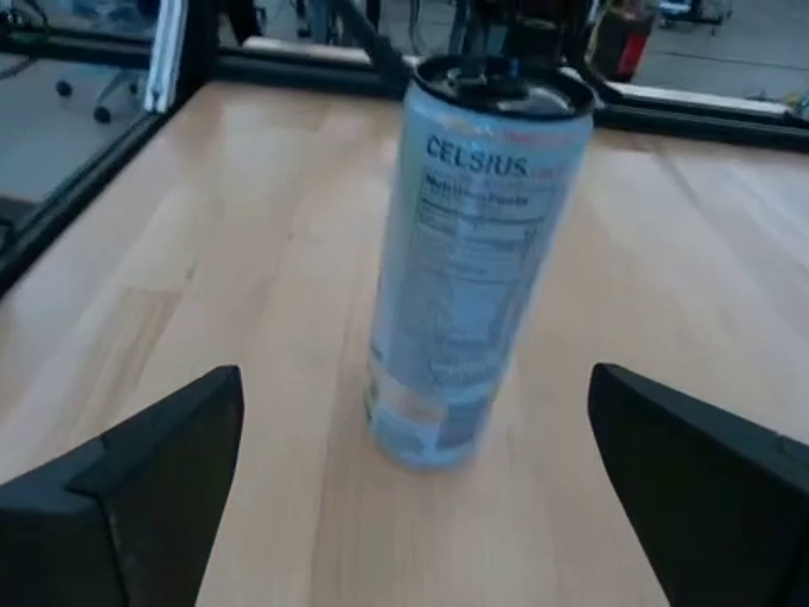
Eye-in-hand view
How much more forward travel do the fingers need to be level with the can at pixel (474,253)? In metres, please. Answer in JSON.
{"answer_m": 0.067}
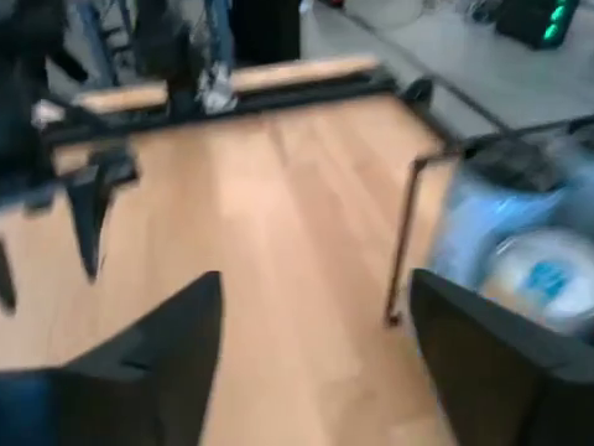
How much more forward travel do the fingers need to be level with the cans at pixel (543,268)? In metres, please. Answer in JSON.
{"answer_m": 0.080}
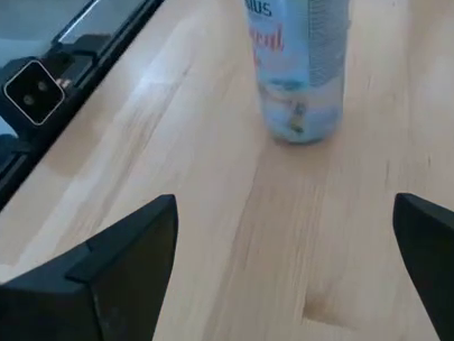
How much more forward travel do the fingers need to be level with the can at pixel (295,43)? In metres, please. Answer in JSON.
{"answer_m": 0.102}
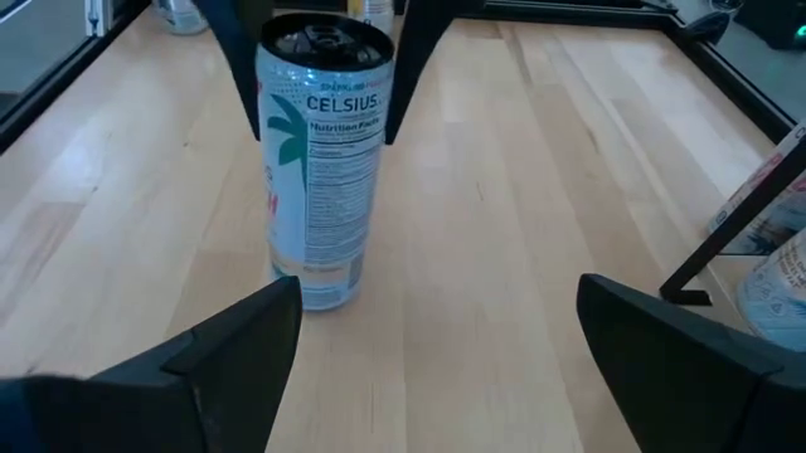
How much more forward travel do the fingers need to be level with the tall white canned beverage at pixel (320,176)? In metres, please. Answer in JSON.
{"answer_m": 0.087}
